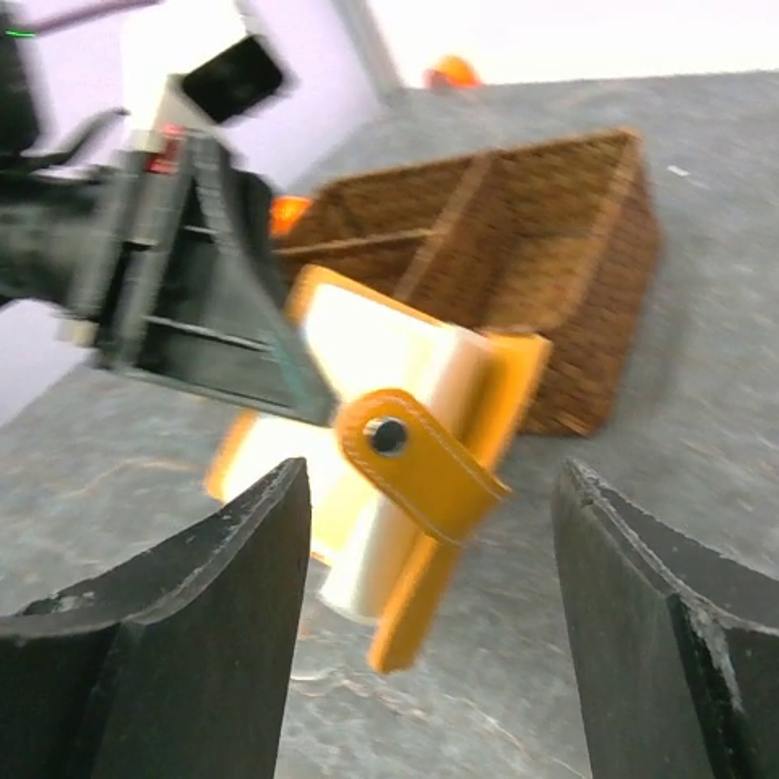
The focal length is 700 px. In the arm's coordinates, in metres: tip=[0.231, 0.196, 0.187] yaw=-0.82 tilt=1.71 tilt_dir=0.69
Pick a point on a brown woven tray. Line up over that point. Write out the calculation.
Brown woven tray: pixel (505, 239)
Going straight down, the gripper lands at: (613, 766)
Offset right in the picture ~ -0.007 m
Offset up in the picture ~ 0.352 m
Picture right, in the arm's axes = (cos(yaw), sin(yaw)) = (cos(-0.82), sin(-0.82)) = (0.682, -0.731)
Picture up, in the arm's axes = (-sin(yaw), cos(yaw)) = (0.731, 0.682)
Move = offset right * picture right + offset up * picture up = -0.007 * (0.682, -0.731) + 0.352 * (0.731, 0.682) = (0.253, 0.245) m
Goal = tip + move = (0.231, 0.196) + (0.253, 0.245) = (0.484, 0.441) m
Distance to move = sqrt(0.253**2 + 0.245**2) = 0.352 m
Lined up before moving (within 0.02 m)? 0.352 >= 0.02, so no
